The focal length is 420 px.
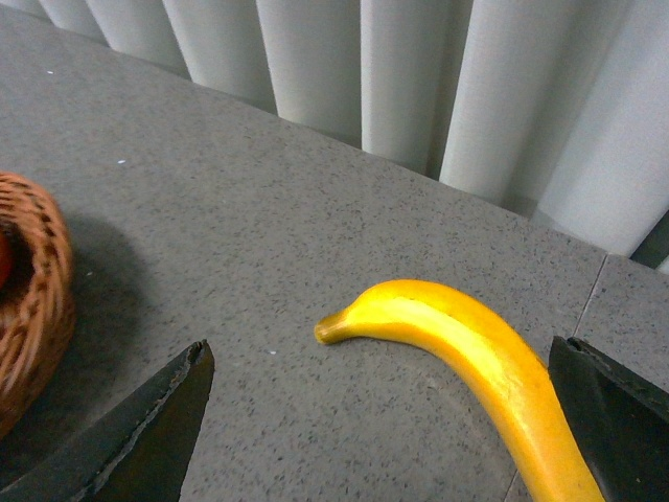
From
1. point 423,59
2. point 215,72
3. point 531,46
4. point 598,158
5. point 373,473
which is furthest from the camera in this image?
point 215,72

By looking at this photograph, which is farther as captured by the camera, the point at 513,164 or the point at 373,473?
the point at 513,164

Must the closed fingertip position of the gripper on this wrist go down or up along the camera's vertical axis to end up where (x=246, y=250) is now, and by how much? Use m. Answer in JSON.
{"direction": "up", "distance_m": 0.027}

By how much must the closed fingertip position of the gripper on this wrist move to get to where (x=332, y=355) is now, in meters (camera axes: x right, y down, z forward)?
(-0.009, 0.040, 0.164)

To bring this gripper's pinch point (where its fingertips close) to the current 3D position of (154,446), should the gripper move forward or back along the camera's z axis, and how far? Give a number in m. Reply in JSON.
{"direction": "back", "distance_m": 0.021}

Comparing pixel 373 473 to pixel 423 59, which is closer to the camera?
pixel 373 473

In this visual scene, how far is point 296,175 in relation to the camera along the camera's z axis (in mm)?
371

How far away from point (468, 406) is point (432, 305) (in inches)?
2.42

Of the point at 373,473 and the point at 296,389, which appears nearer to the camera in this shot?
the point at 373,473

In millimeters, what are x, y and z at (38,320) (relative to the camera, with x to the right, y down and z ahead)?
(-154, 33, 214)

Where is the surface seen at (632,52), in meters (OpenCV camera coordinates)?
(0.169, -0.115, 0.234)

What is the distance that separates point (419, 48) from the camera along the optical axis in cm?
30.3

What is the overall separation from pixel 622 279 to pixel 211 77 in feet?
1.415

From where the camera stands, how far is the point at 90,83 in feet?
1.643

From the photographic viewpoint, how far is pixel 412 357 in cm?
25.9

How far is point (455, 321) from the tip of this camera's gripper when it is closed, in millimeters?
143

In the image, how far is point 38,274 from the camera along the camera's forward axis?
0.229 meters

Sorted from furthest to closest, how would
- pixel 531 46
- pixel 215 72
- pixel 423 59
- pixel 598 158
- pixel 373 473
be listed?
pixel 215 72, pixel 423 59, pixel 598 158, pixel 531 46, pixel 373 473

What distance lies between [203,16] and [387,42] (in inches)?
7.97

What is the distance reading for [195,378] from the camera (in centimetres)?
9.3

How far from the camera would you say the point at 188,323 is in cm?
28.7

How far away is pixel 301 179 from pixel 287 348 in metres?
0.161

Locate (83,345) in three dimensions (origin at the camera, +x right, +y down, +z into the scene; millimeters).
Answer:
(-172, 61, 281)

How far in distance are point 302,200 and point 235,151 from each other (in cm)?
9.9

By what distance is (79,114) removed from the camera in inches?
18.17

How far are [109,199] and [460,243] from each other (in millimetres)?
306

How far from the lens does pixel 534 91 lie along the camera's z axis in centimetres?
27.5
